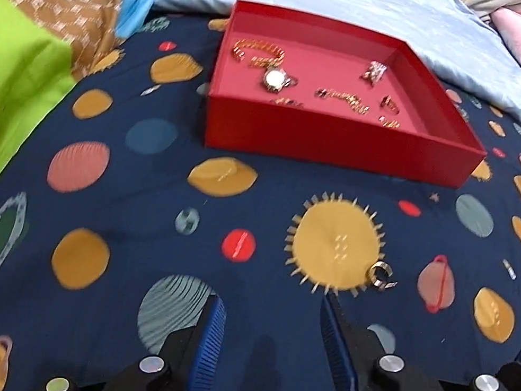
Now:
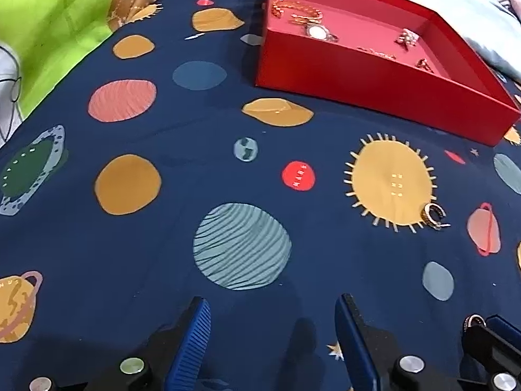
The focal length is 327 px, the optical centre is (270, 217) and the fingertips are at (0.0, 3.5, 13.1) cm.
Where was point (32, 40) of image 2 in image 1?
out of view
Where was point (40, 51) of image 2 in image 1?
[2, 115]
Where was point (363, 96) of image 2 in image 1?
[314, 151]
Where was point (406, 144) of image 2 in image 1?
[354, 201]
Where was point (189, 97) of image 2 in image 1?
[139, 163]
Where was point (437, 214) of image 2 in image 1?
[383, 274]
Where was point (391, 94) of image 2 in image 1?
[344, 148]
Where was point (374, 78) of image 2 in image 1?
[325, 135]
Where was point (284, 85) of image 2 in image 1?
[233, 145]
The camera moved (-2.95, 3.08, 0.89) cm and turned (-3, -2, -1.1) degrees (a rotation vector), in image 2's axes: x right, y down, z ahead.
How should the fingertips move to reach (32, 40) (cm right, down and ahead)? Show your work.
In image 1: out of view, so can't triangulate
Estimated depth ≈ 16.1 cm
Right of the camera ≈ -17.1 cm
Down from the camera ≈ -12.7 cm
From the fingertips = (right, down, depth) - fingertips = (-17.1, -12.7, 16.1) - (0.0, 3.5, 13.1) = (-17.1, -16.2, 3.0) cm
Between the fingers? no
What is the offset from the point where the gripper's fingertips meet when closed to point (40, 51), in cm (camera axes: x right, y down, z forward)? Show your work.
In image 1: (2, 115)
Lens distortion: too large to triangulate
Estimated depth ≈ 17.9 cm
Right of the camera ≈ -17.6 cm
Down from the camera ≈ -12.6 cm
From the fingertips = (right, down, depth) - fingertips = (-17.6, -12.6, 17.9) - (0.0, 3.5, 13.1) = (-17.6, -16.1, 4.8) cm
Between the fingers? no
